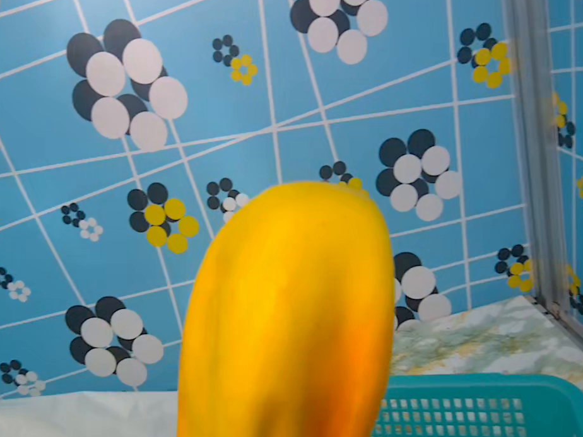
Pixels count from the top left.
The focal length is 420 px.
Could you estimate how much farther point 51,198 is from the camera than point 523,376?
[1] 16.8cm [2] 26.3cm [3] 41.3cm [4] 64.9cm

2

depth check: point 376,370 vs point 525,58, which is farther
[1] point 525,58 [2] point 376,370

1

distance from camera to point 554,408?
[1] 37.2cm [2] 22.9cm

1

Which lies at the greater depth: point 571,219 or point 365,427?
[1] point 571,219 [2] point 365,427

1

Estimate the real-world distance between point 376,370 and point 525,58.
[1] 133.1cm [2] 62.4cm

2

